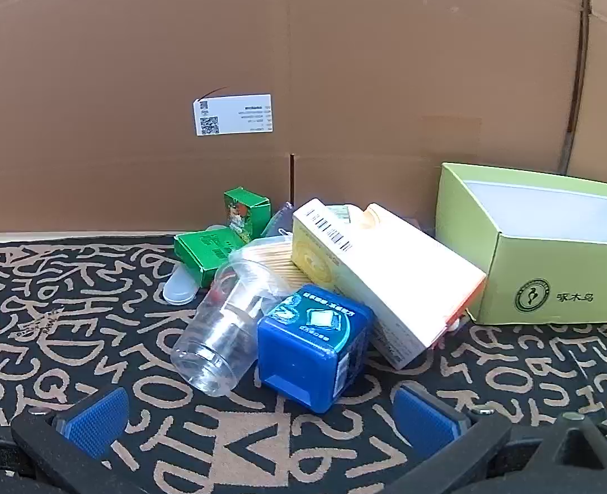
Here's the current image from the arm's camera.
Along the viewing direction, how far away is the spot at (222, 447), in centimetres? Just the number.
22
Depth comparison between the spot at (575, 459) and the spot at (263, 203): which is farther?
spot at (263, 203)
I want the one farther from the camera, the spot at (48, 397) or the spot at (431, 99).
spot at (431, 99)
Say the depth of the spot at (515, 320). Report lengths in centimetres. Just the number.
32
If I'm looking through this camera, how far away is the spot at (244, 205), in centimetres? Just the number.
38
